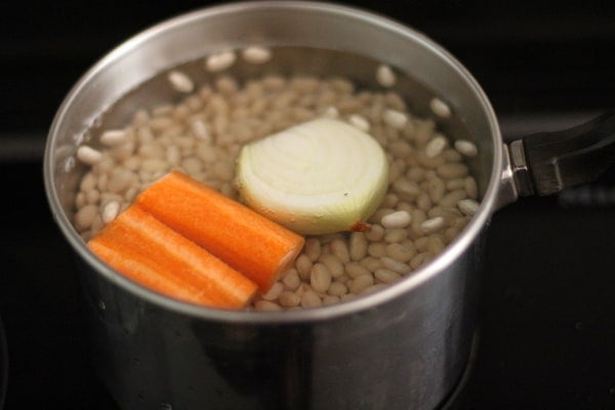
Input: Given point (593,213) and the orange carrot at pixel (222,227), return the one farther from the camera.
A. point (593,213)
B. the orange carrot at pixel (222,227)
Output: A
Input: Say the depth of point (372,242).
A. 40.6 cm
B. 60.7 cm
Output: B
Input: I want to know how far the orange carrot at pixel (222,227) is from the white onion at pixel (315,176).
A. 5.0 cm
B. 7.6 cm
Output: A
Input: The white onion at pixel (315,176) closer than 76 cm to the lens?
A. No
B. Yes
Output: B
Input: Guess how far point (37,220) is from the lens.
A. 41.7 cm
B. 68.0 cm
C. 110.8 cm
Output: B
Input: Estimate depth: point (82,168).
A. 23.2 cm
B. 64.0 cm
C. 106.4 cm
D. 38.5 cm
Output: B
